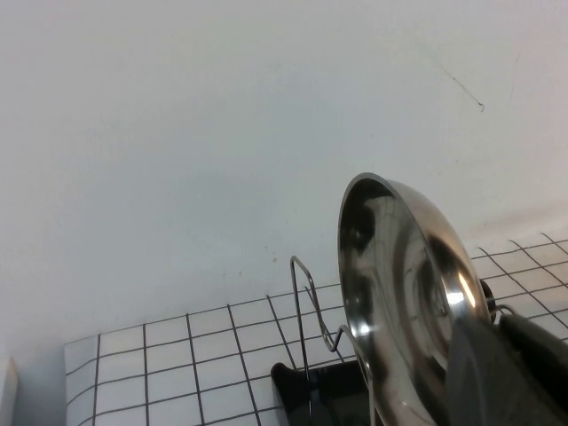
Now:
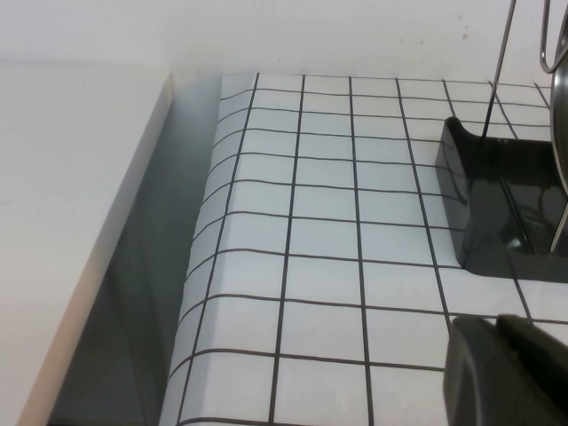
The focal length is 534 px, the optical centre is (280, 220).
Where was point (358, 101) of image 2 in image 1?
[199, 344]
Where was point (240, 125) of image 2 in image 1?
[89, 411]
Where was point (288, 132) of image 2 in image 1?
[137, 406]
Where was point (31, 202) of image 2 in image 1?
out of view
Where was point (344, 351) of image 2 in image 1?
out of view
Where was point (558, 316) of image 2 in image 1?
out of view
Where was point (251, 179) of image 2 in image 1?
out of view
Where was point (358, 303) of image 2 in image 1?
out of view
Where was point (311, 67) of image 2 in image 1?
[150, 314]
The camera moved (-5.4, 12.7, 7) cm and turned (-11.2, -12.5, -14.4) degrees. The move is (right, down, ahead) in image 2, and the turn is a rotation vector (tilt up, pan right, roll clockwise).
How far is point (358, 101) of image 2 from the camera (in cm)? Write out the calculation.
Match in image 1: (199, 344)
Lens distortion: small
With the camera's turn undone = (199, 344) rotated by (11.2, 12.5, 14.4) degrees = (301, 229)
Disparity in y = 229 − 101 = 128 px
Pixels from centre = 229 − 220 = 9 px
Depth = (focal length × move down − pixels from centre × move ahead) ÷ disparity = (534 × 12.7 − 9 × 7) ÷ 128 = (6781.8 − 63) ÷ 128 = 6718.8 ÷ 128 = 52.5 cm
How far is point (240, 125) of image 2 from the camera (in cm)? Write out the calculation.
Match in image 1: (89, 411)
Lens distortion: small
With the camera's turn undone = (89, 411) rotated by (11.2, 12.5, 14.4) degrees = (192, 259)
Disparity in y = 259 − 125 = 134 px
Pixels from centre = 259 − 220 = 39 px
Depth = (focal length × move down − pixels from centre × move ahead) ÷ disparity = (534 × 12.7 − 39 × 7) ÷ 134 = (6781.8 − 273) ÷ 134 = 6508.8 ÷ 134 = 48.6 cm
